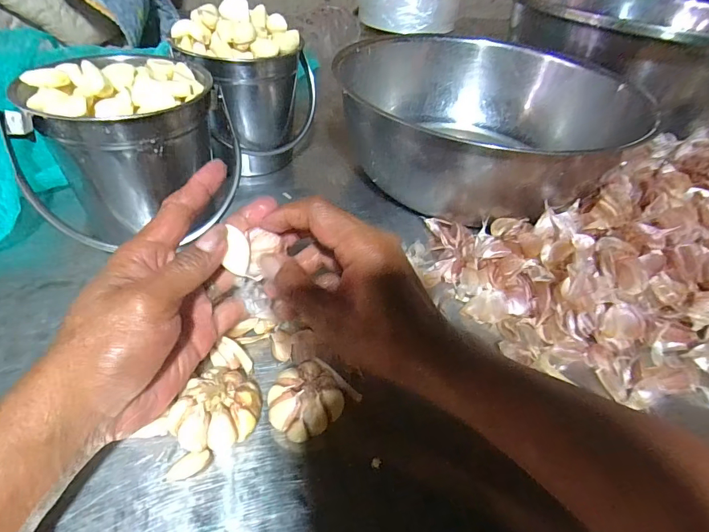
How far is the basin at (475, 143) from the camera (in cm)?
48.2
